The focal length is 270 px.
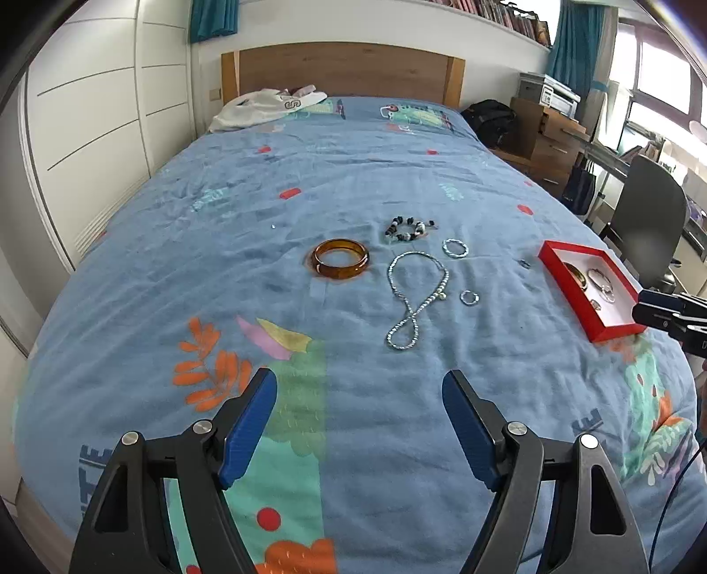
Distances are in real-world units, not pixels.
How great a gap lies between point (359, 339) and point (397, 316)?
5.2 cm

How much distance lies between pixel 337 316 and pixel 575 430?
0.307 meters

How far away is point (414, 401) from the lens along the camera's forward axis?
0.775ft

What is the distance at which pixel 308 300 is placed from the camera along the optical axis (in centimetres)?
30.6

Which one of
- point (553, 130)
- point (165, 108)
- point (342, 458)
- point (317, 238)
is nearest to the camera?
point (342, 458)

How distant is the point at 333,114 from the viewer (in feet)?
3.595

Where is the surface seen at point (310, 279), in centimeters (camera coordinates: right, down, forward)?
(-5.9, -2.6, 32.7)

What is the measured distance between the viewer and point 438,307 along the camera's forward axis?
1.029ft

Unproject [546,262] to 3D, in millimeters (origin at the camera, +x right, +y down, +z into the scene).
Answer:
(331, -68, 394)

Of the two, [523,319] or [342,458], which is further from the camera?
[523,319]

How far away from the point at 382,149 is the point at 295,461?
0.828m

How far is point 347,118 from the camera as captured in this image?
1.090m

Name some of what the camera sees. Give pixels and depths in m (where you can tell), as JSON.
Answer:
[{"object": "silver chain necklace", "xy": [416, 296]}, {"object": "wooden headboard", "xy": [345, 71], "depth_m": 1.229}, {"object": "black-and-white bead bracelet", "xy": [409, 228]}, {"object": "amber bangle", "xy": [340, 264]}, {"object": "dark chair", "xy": [645, 225]}, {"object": "red box", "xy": [584, 308], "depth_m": 0.303}]

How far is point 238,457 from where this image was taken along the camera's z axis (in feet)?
0.219

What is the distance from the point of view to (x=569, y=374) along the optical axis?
9.86 inches

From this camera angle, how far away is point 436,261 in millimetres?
365

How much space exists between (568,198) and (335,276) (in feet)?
6.225

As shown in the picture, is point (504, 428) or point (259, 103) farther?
point (259, 103)
